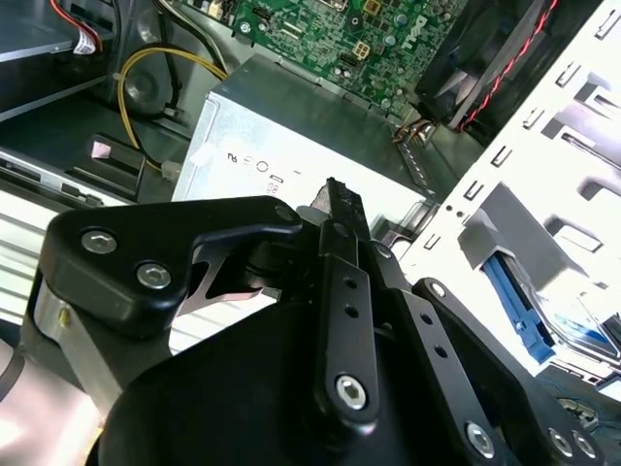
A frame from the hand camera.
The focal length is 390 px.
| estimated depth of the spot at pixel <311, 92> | 310 mm |
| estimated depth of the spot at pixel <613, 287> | 449 mm |
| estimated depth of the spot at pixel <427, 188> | 233 mm |
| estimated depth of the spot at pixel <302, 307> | 92 mm |
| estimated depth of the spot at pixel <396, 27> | 300 mm |
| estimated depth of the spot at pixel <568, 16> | 165 mm |
